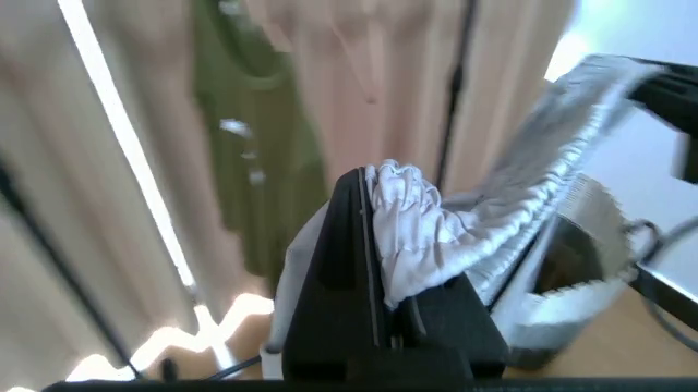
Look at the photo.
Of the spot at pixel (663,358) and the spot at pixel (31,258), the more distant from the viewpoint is the spot at pixel (663,358).
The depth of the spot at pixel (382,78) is 0.859 metres.
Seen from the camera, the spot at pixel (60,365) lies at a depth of 0.892 metres.
